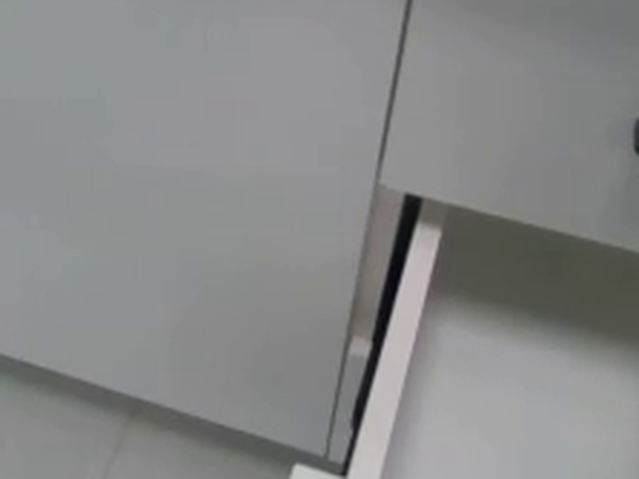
Distance of the spot at column 353, row 127 from camera < 870 mm?
A) Yes B) No
A) Yes

What depth does the camera see the spot at column 434, row 61 at?
A) 763 mm B) 509 mm C) 1713 mm D) 1143 mm
B) 509 mm

which is deeper the spot at column 58, row 216 or the spot at column 606, row 70
A) the spot at column 606, row 70 B) the spot at column 58, row 216
B) the spot at column 58, row 216

Tell me: the spot at column 95, row 41 or the spot at column 181, row 179, which is nearer the camera?
A) the spot at column 181, row 179 B) the spot at column 95, row 41
B) the spot at column 95, row 41

